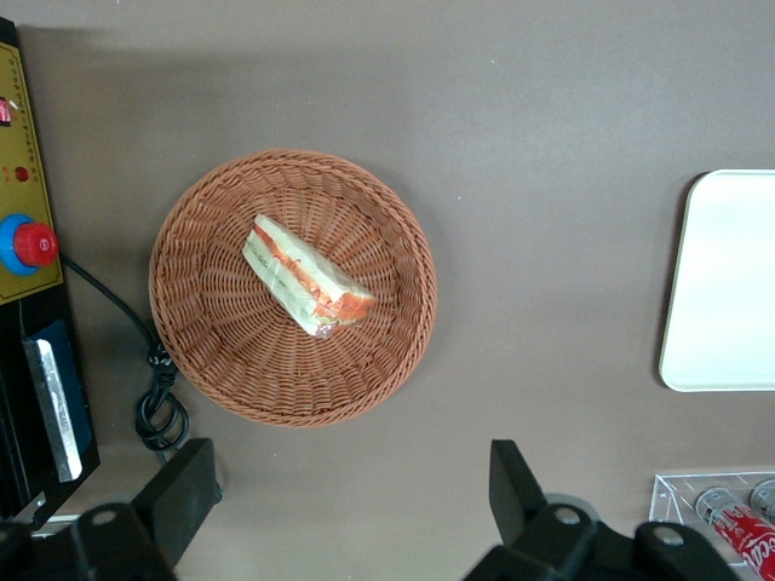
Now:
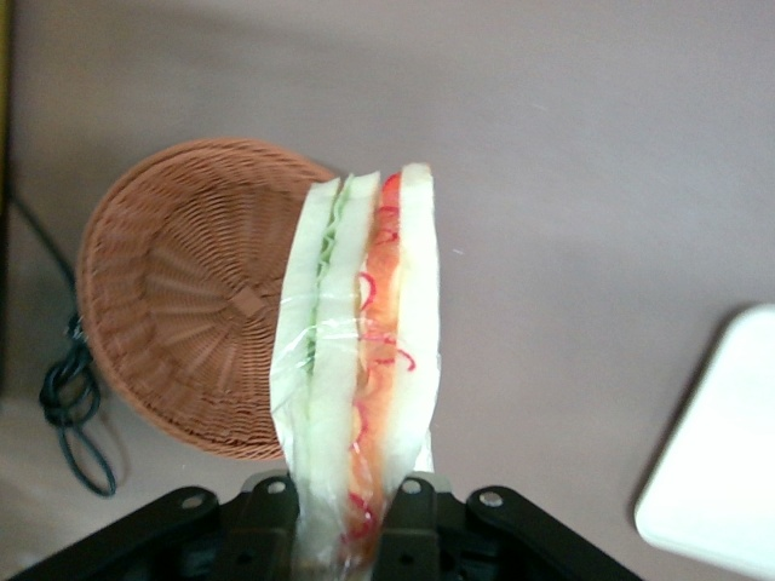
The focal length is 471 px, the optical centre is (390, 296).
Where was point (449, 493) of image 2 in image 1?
on the gripper
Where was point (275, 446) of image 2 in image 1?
[355, 403]
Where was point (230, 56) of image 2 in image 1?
[228, 88]
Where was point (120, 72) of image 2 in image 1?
[137, 127]
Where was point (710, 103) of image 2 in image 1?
[623, 22]
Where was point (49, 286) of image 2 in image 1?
[117, 331]
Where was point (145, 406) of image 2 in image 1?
[237, 402]
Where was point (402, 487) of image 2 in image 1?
on the gripper
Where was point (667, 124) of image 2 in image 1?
[595, 47]
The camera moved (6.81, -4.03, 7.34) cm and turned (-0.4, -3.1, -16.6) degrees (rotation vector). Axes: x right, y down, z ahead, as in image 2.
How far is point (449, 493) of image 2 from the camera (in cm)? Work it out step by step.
Match in image 1: it moves with the camera, so can't triangulate
Estimated depth ≈ 12.1 cm
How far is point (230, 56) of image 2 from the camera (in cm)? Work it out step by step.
Match in image 1: (228, 88)
Lens distortion: small
Without the rotation = (228, 88) rotated by (0.4, 3.1, 16.6) degrees = (321, 53)
Parallax in x = 321 - 230 = 91 px
Pixels from centre = 321 - 390 = -69 px
Depth = (focal length * move right - pixels from centre * move ahead) / parallax = (471 * 6.81 - (-69) * 7.34) / 91 = (3207.51 - (-506.46)) / 91 = 3713.97 / 91 = 40.8 cm
